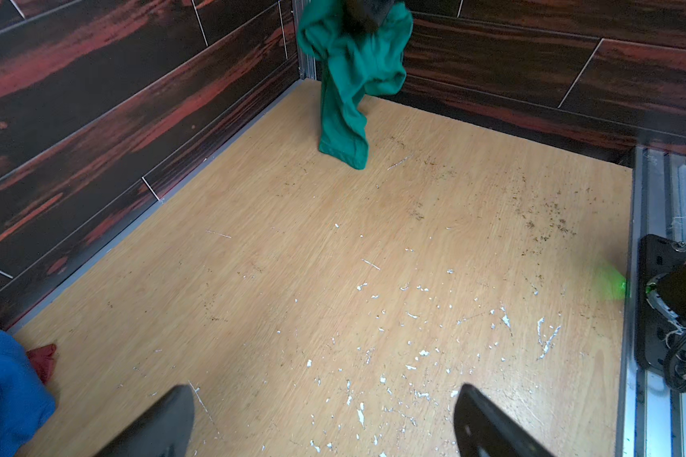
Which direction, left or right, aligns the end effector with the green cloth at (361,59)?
right
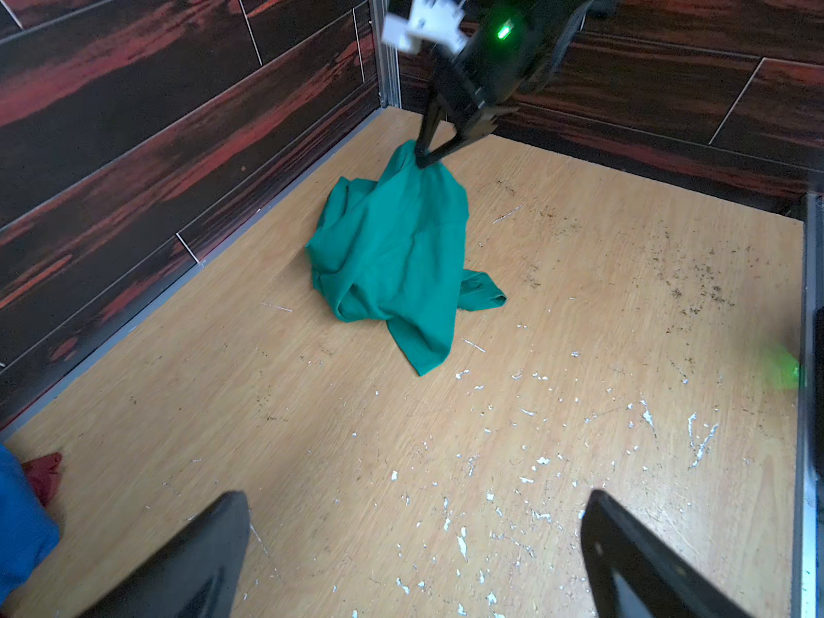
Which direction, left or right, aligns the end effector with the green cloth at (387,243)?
left
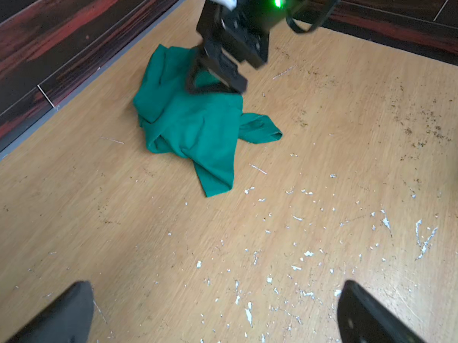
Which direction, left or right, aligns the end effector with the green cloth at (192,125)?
left
